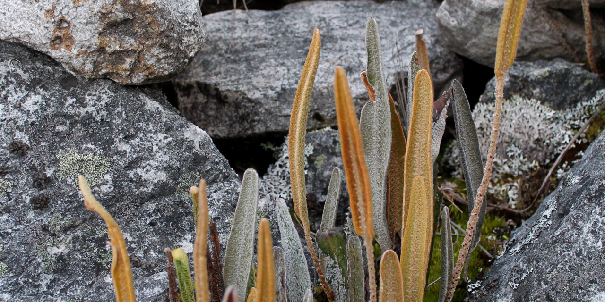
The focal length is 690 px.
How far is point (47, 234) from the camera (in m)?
0.489
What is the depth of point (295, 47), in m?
0.744
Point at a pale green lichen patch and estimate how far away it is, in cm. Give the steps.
Location: (82, 166)
Endpoints: (58, 163), (108, 170)
Size in pixels = sqrt((108 - 58)^2 + (170 - 163)^2) = 50 px
Physical size: about 3.7 cm
Distance from the camera = focal length * physical size / size in pixels = 690 * 3.7 / 50 = 51.1 cm
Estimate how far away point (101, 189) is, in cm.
50.8
